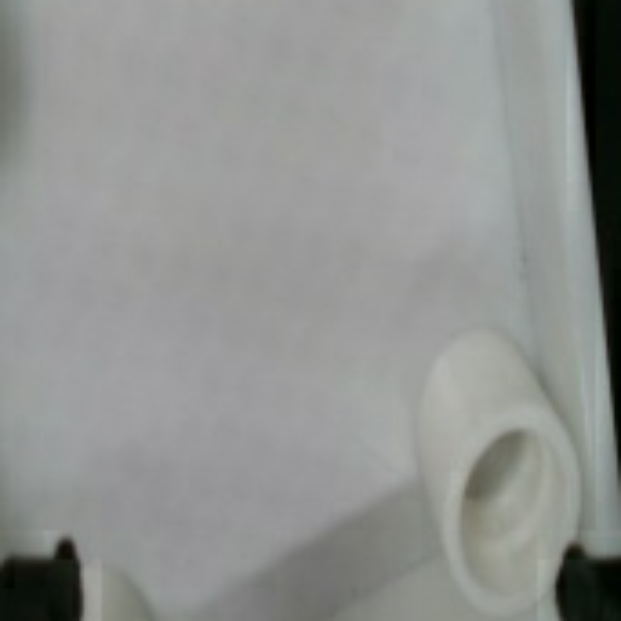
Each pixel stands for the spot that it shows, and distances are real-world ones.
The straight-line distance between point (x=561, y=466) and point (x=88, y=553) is 13 centimetres.
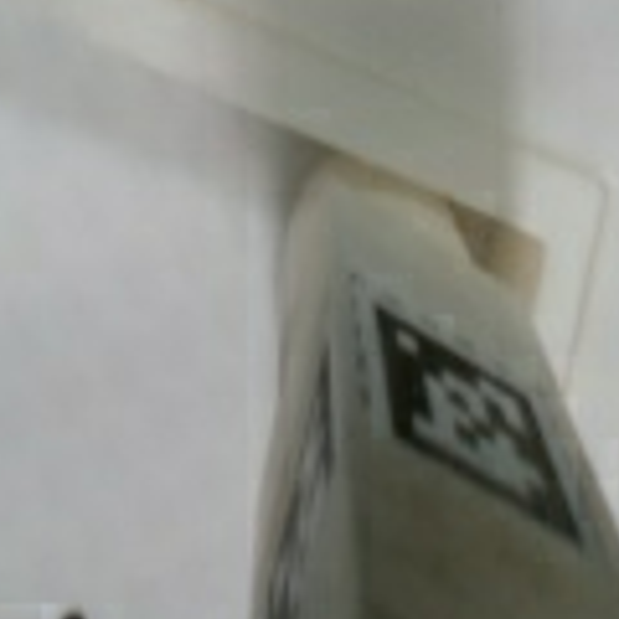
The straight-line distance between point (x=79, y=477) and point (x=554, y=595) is 10 centimetres.
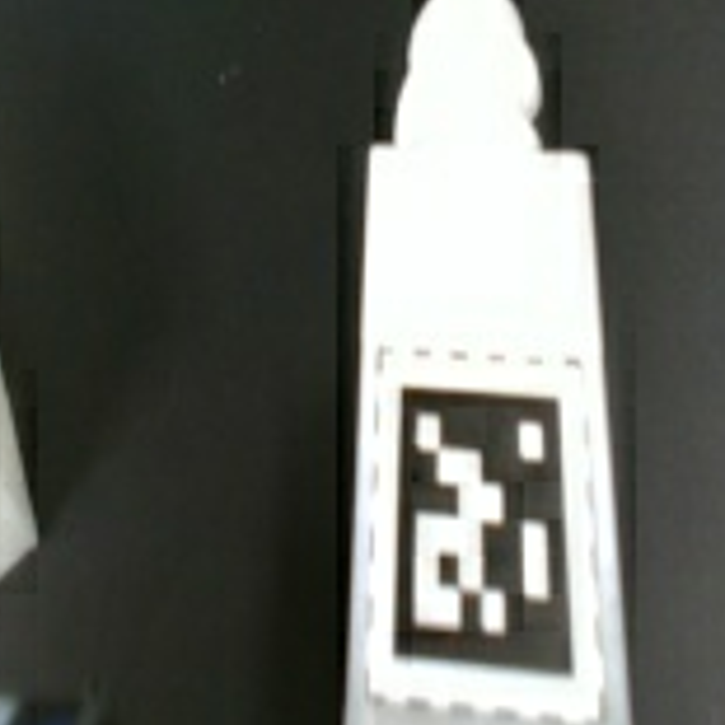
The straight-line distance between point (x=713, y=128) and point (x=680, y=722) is 7 centimetres.
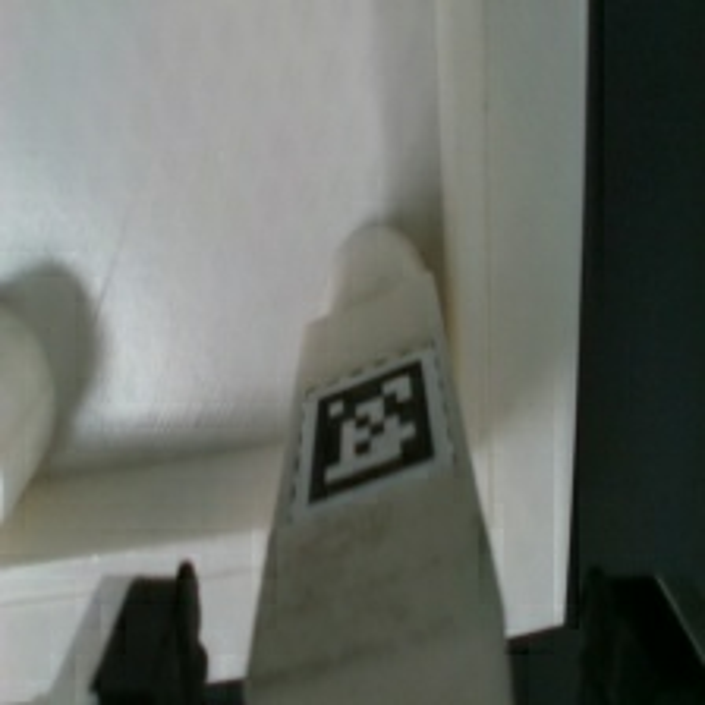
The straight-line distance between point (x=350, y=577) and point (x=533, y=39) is 7 centimetres.
